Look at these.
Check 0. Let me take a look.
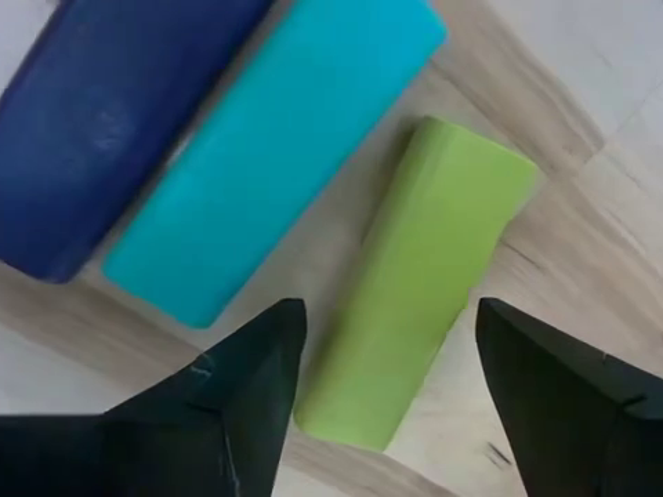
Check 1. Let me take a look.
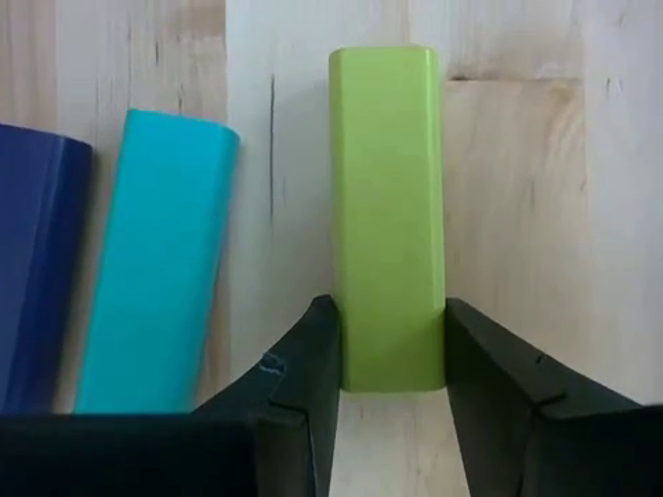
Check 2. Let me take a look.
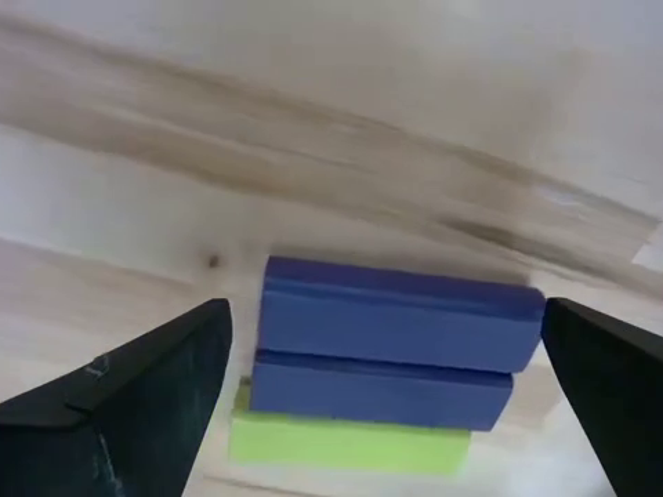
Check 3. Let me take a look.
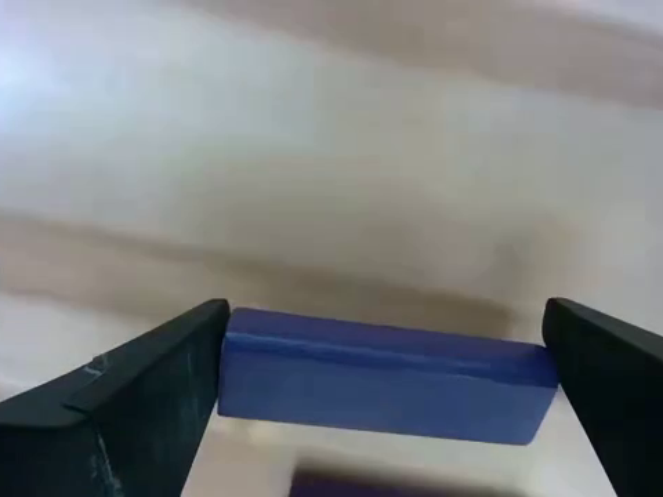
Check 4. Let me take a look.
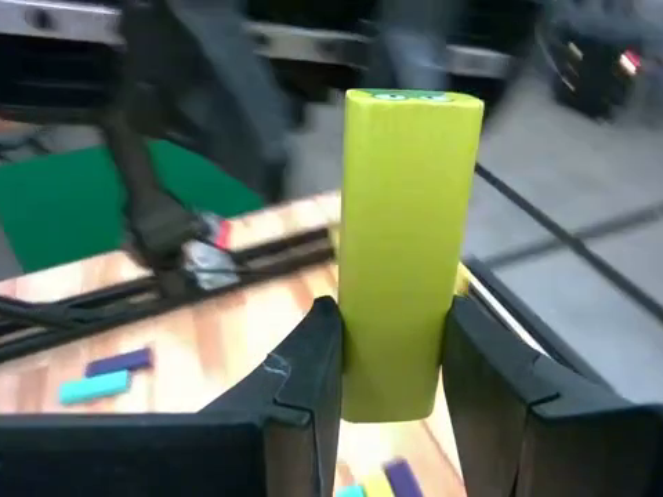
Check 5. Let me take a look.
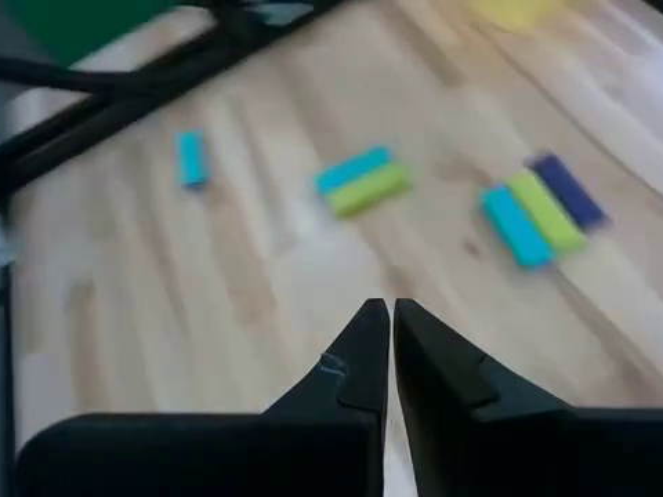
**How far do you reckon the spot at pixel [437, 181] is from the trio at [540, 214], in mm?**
97

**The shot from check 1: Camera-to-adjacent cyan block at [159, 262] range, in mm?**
97

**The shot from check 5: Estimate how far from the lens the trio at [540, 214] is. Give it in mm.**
347

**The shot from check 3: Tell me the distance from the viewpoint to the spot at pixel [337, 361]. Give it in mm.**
96

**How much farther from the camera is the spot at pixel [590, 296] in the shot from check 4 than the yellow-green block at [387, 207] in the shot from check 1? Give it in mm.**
1618

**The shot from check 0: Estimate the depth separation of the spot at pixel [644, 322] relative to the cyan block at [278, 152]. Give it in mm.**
40

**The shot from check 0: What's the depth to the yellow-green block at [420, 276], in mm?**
96

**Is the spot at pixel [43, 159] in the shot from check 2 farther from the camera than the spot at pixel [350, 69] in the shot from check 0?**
yes

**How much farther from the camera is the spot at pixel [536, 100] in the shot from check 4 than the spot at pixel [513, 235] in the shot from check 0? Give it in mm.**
3224

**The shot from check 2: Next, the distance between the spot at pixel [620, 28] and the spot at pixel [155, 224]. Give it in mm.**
115

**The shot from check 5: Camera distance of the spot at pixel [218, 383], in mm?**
388

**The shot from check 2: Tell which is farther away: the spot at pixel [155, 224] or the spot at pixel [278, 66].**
spot at pixel [155, 224]

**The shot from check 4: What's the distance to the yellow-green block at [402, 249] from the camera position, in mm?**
86

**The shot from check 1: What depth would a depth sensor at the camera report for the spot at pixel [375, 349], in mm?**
92

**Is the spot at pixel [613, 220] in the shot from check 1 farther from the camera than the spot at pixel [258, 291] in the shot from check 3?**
no

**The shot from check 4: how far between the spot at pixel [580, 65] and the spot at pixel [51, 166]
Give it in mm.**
3157

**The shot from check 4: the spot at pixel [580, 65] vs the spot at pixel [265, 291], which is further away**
spot at pixel [580, 65]

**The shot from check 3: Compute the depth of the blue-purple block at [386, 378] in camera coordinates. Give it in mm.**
98

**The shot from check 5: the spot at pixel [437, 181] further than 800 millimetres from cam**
no

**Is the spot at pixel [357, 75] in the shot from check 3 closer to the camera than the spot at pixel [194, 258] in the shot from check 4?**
yes

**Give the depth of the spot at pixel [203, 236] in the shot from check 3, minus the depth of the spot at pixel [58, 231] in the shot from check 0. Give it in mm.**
40

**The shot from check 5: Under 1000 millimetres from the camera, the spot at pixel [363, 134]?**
yes

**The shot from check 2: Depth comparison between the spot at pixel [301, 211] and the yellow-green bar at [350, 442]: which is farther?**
yellow-green bar at [350, 442]

